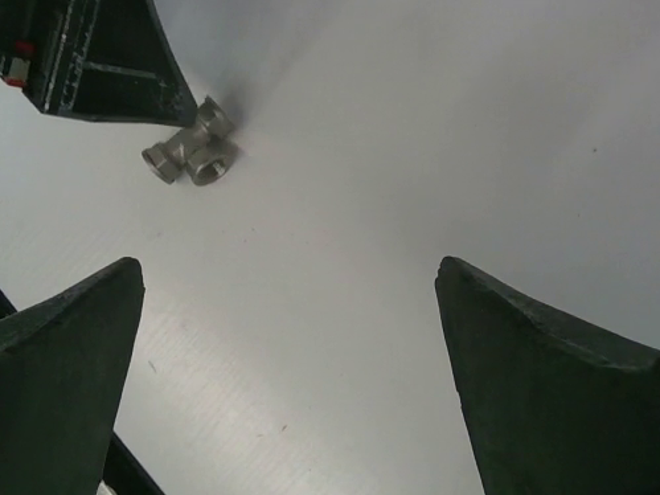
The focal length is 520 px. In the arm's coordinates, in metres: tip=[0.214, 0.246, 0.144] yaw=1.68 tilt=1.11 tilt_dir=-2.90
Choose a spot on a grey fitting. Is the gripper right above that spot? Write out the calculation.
Grey fitting: at (201, 150)
Going straight down, the gripper lands at: (357, 289)
Offset right in the picture ≈ -0.085 m
Offset up in the picture ≈ 0.080 m
Picture right, in the arm's axes = (cos(yaw), sin(yaw)) = (cos(1.68), sin(1.68)) = (-0.109, 0.994)
Picture up, in the arm's axes = (-sin(yaw), cos(yaw)) = (-0.994, -0.109)
Move = offset right × picture right + offset up × picture up = -0.085 × (-0.109, 0.994) + 0.080 × (-0.994, -0.109) = (-0.070, -0.093) m
Goal = tip + move = (0.214, 0.246) + (-0.070, -0.093) = (0.144, 0.153) m
Length of the move = √((-0.070)² + (-0.093)²) = 0.116 m
Lined up (within 0.02 m)? 0.116 ≥ 0.02, so no
